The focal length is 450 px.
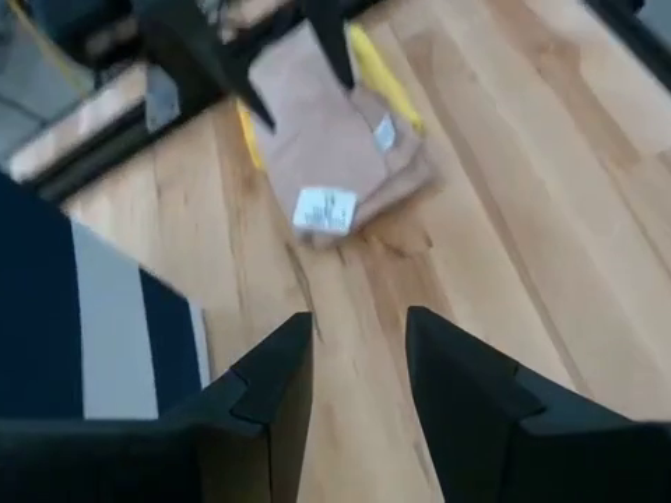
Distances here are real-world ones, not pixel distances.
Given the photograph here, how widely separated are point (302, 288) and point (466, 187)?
15.5 cm

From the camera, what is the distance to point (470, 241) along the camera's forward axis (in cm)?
33.6

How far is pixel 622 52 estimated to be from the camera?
1.131 ft

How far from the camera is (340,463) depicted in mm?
310

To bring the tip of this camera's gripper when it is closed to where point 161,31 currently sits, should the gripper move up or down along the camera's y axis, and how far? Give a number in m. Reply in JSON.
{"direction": "up", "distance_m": 0.126}

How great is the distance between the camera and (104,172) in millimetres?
589

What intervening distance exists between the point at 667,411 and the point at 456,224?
0.559 feet

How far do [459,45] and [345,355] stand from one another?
0.974ft

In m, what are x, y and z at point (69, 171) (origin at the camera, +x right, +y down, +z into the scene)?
(-0.365, -0.110, 0.605)

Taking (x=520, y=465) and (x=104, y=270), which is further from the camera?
(x=104, y=270)

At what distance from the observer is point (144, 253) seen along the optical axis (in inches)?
19.31

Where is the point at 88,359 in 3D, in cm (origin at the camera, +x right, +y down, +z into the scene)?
(-13.6, 6.0, 24.2)

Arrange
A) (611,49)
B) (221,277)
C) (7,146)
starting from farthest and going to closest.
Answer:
(7,146) > (221,277) > (611,49)

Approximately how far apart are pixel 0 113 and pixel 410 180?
11.761 feet

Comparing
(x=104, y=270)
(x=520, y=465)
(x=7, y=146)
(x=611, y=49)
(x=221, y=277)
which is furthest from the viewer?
(x=7, y=146)

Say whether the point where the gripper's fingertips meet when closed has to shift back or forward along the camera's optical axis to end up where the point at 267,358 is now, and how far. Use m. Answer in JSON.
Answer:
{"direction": "back", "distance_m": 0.032}

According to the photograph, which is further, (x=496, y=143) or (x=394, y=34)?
(x=394, y=34)

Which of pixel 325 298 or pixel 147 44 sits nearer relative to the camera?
pixel 147 44

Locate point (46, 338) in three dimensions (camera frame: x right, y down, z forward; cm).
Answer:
(-14.3, 4.3, 21.8)

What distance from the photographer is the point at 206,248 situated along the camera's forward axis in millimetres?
453

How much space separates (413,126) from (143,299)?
262mm

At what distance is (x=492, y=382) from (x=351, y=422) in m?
0.268

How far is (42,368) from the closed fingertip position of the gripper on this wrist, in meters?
0.179

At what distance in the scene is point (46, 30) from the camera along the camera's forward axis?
198mm

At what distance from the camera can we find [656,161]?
30.3cm

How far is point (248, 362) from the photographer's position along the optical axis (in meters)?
0.075

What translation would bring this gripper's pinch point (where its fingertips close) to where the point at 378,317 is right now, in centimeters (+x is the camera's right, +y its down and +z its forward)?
(2.5, 3.0, 23.3)
